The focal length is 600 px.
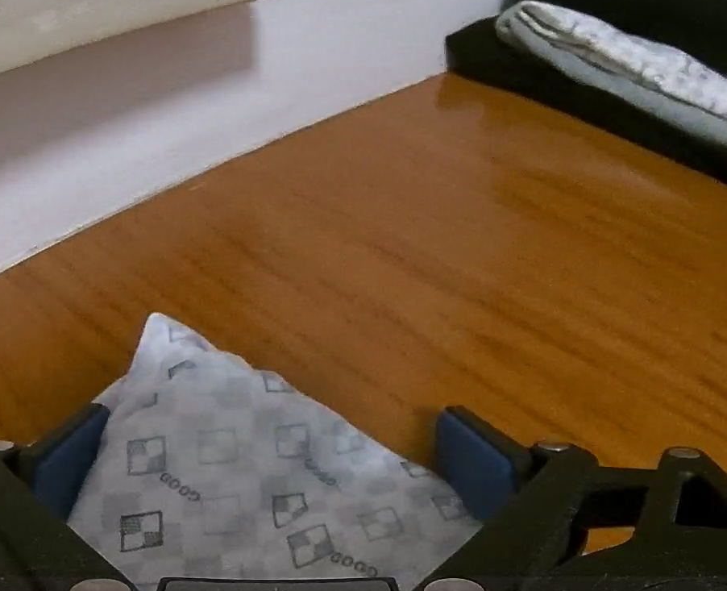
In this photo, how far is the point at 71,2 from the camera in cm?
13.7

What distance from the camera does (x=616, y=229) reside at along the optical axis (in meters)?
0.255

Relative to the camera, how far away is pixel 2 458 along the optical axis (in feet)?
0.274

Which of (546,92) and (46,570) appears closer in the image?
(46,570)

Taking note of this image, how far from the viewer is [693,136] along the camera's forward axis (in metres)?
0.322

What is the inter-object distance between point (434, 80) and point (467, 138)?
8.7 cm

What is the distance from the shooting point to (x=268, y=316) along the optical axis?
190mm

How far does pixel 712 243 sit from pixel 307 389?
213 mm

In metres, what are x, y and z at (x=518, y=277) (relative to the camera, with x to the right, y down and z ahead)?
(0.058, -0.006, 0.219)

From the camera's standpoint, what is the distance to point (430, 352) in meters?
0.185

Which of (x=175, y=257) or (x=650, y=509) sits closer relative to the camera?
(x=650, y=509)

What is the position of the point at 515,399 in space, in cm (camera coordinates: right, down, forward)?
(4.5, 3.1, 17.4)

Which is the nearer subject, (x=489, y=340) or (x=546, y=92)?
(x=489, y=340)

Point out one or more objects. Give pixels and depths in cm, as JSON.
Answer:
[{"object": "glossy orange-brown wooden bench", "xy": [464, 233], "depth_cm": 23.8}]

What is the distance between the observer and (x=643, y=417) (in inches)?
6.79

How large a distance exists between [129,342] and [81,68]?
100mm

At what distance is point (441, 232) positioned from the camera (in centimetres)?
23.6

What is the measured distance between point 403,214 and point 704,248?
0.147m
